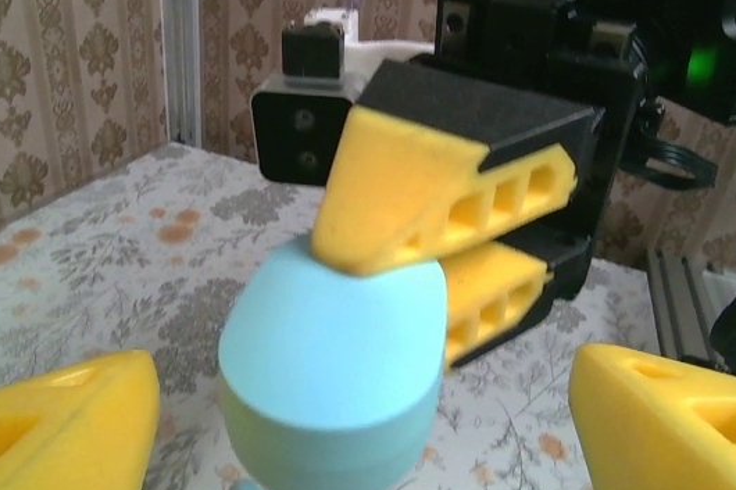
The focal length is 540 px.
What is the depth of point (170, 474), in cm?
37.2
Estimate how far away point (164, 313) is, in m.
0.515
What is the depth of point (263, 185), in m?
0.767
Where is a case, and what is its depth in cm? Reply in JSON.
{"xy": [335, 375], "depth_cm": 8.7}
